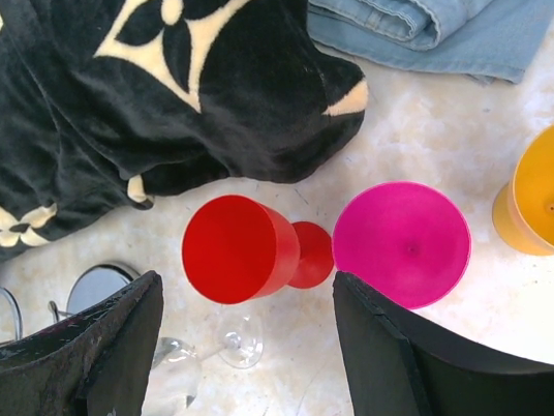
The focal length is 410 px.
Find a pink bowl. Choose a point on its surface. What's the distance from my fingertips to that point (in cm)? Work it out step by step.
Where the fingertips would meet: at (250, 279), depth: about 14.9 cm
Pink bowl: at (401, 236), depth: about 26.3 cm
Forward = object depth - fingertip depth = 26.3 - 14.9 = 11.4 cm
Right of the fingertips: about 9.5 cm
Down from the fingertips: about -1.2 cm
Straight-line distance = sqrt(forward^2 + right^2 + down^2) = sqrt(11.4^2 + 9.5^2 + (-1.2)^2) = 14.9 cm
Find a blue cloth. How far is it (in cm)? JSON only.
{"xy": [478, 24], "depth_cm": 38.2}
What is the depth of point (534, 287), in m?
0.362
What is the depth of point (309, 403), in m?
0.439
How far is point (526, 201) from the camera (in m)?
0.248
